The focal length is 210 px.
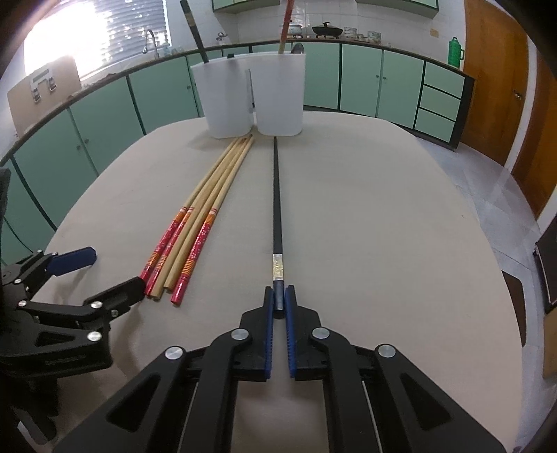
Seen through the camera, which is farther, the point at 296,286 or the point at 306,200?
the point at 306,200

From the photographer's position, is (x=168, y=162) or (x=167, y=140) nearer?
(x=168, y=162)

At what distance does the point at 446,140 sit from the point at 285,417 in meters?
2.168

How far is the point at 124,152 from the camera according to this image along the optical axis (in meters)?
0.325

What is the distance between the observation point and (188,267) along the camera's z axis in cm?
13.9

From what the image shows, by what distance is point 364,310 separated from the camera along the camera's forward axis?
115 mm

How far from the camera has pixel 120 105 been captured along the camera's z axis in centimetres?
85.7

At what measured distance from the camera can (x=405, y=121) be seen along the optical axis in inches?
56.91

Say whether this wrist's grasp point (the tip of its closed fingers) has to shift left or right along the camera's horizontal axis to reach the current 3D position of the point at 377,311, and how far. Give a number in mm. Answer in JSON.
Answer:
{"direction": "right", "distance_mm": 58}

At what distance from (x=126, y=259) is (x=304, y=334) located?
161 mm

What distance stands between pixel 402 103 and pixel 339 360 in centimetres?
203.4

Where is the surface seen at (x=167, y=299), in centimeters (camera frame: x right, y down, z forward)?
(-7.5, 4.2, 12.6)

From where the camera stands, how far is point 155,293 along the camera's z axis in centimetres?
12.5

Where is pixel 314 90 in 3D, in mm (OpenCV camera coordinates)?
(340, -1397, 1677)

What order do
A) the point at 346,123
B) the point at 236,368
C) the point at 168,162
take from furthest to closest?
the point at 346,123 → the point at 168,162 → the point at 236,368

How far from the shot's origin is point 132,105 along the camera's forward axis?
928 mm

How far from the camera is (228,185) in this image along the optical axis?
197 mm

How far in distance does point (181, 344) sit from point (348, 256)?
0.122 meters

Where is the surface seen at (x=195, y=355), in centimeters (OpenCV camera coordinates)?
(-3.2, 4.5, 6.8)

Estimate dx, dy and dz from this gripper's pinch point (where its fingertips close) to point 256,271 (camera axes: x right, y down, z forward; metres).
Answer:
(-0.016, -0.014, 0.009)

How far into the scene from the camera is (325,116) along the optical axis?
329mm

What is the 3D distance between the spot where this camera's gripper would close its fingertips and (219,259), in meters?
0.051

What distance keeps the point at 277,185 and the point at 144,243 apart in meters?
0.131

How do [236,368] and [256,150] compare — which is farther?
[256,150]

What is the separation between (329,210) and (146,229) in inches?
6.51

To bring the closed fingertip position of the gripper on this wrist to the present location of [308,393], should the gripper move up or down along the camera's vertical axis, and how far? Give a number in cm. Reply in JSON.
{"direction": "down", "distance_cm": 4.4}

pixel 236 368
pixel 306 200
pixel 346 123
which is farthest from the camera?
pixel 346 123
